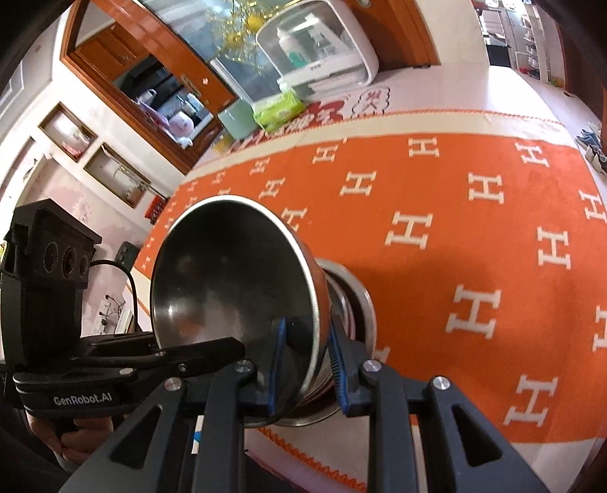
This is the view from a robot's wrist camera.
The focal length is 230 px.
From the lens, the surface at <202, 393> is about 7 cm away.
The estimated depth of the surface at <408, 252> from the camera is 22 cm.
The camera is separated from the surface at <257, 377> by 8 cm.
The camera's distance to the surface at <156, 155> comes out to 135 cm.
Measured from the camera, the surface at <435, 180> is 24 cm away.
